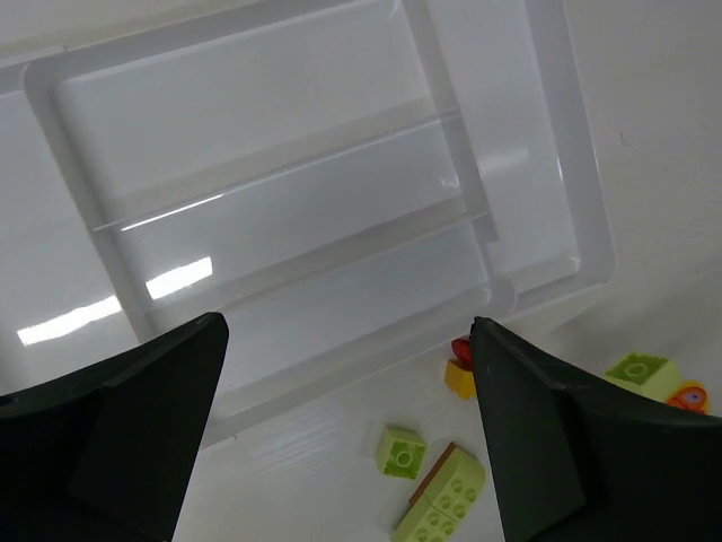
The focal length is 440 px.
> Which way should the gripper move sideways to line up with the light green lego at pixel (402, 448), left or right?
right
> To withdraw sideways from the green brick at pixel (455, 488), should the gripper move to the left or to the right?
left
